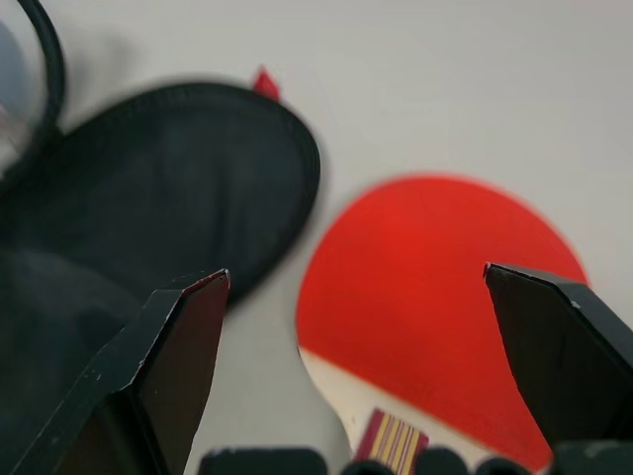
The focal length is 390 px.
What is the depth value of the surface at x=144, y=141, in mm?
around 251mm
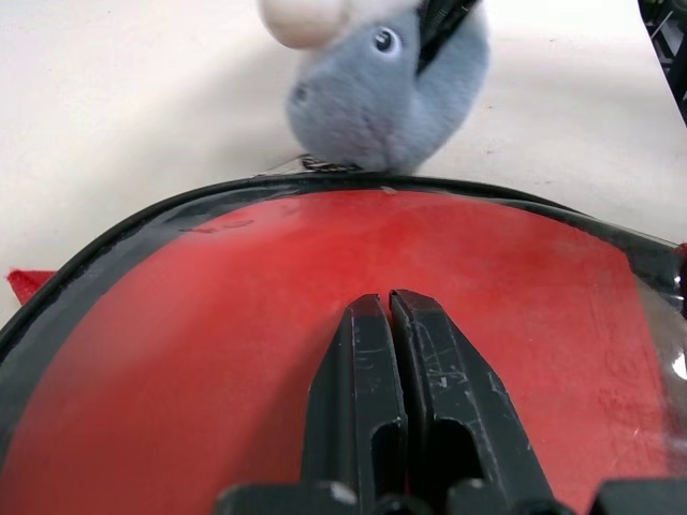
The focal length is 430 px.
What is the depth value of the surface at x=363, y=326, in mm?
around 80mm
